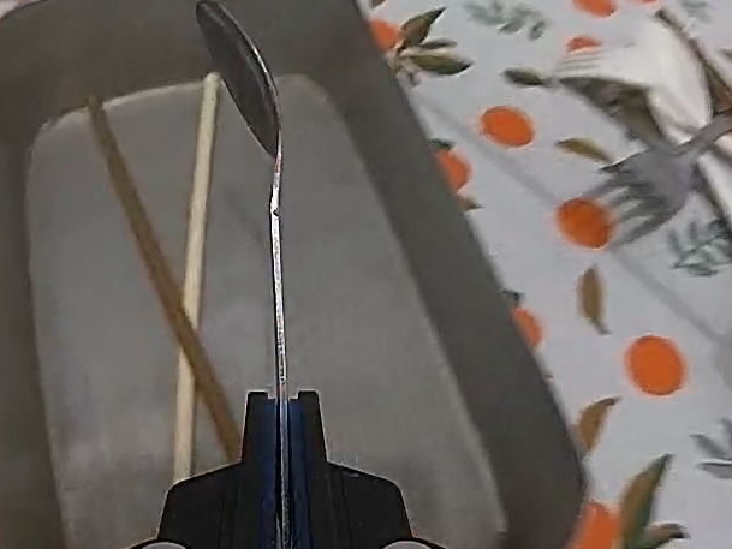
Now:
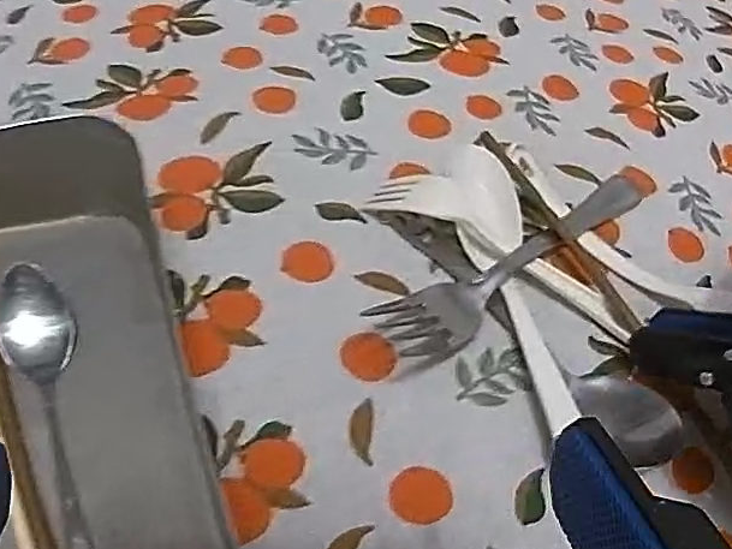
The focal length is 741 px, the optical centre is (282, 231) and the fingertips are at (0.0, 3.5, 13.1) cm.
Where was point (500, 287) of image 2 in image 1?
[697, 159]
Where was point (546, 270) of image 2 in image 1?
out of view
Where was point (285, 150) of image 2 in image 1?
[460, 17]
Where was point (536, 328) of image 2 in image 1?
out of view
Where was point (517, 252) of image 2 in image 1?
[709, 126]
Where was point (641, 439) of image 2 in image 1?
out of view
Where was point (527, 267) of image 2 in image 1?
[717, 141]
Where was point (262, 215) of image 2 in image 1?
[451, 79]
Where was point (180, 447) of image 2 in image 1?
[413, 318]
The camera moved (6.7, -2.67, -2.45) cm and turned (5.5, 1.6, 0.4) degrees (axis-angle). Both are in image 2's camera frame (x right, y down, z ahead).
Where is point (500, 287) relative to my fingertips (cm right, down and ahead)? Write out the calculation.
In image 1: (697, 159)
Lens distortion: too large to triangulate
Depth ~ 28.4 cm
Right of the camera ~ 8.6 cm
Down from the camera ~ 2.2 cm
From the fingertips = (right, down, depth) - fingertips = (8.6, 2.2, 28.4) - (0.0, 3.5, 13.1) = (8.6, -1.3, 15.3) cm
Between the fingers? no
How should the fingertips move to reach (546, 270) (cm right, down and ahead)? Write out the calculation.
In image 1: out of view, so can't triangulate
Depth ~ 28.7 cm
Right of the camera ~ 10.7 cm
Down from the camera ~ 1.6 cm
From the fingertips = (right, down, depth) - fingertips = (10.7, 1.6, 28.7) - (0.0, 3.5, 13.1) = (10.7, -1.9, 15.6) cm
Between the fingers? no
